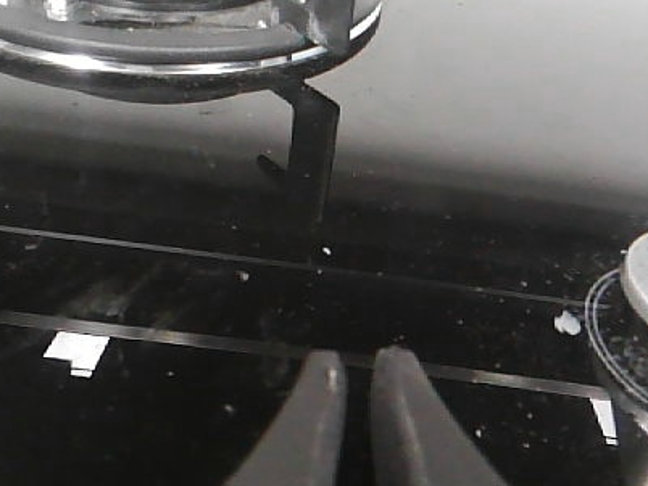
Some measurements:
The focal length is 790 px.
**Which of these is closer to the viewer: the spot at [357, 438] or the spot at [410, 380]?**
The spot at [410, 380], I think.

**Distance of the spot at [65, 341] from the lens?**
The depth is 16.9 cm.

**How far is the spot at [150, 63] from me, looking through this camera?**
Maybe 25.1 cm.

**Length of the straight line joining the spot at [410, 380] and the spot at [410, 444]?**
Close to 1.5 cm.

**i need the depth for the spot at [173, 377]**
About 16.5 cm.

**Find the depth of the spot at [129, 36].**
About 25.3 cm from the camera.

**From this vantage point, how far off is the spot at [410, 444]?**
Maybe 8.8 cm.

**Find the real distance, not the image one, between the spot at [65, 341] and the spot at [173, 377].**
Best guess: 2.4 cm.

